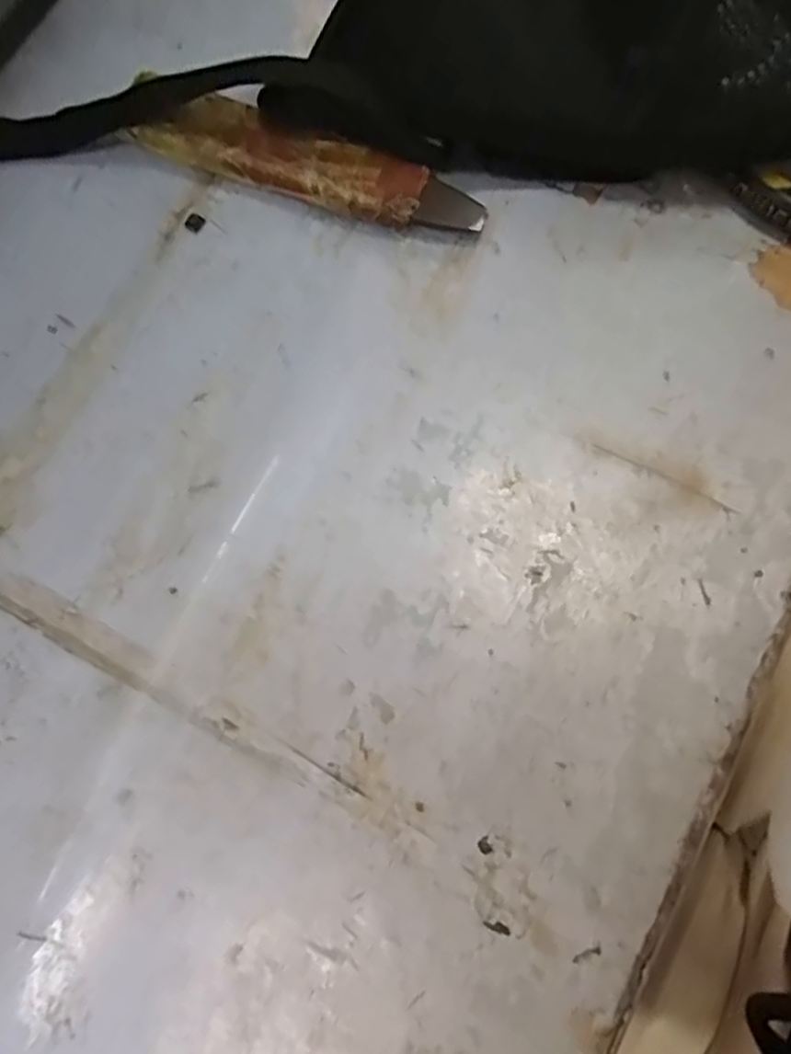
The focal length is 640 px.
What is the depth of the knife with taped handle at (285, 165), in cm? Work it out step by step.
Opposite edges: (141, 126), (479, 232)
Physical span ~ 17.3 cm
Apparent span = sqrt((479 - 141)**2 + (232 - 126)**2) = 354 px
Depth = focal length * physical span / apparent span = 640 * 17.3 / 354 = 31.3 cm
